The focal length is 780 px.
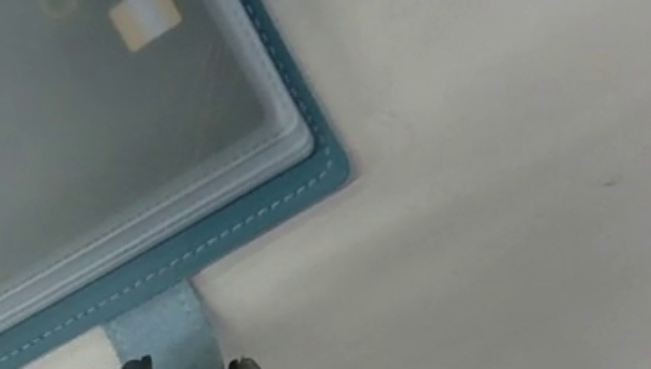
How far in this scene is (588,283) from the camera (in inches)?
6.99

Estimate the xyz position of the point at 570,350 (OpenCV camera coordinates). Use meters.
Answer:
(0.054, 0.037, 0.181)

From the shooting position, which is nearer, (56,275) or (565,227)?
(56,275)

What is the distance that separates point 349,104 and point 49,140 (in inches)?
2.35

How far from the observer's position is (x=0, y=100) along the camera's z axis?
140 mm

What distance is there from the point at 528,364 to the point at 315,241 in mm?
57

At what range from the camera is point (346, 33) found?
0.159 metres

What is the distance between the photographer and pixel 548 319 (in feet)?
0.585

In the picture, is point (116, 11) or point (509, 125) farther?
point (509, 125)

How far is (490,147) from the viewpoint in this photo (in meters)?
0.168

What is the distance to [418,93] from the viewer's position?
16.4 centimetres

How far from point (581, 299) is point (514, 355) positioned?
1.8 cm

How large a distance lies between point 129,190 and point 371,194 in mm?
51

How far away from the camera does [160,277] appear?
15.8cm

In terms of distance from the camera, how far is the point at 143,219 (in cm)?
14.7

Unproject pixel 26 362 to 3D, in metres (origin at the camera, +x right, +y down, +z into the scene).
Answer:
(-0.064, 0.038, 0.159)

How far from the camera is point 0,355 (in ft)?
0.512

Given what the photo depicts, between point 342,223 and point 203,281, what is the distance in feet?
0.105

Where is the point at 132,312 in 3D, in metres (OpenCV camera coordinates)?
(-0.041, 0.027, 0.160)

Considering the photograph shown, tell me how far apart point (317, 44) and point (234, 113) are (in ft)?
0.081

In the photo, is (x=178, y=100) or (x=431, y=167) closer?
(x=178, y=100)
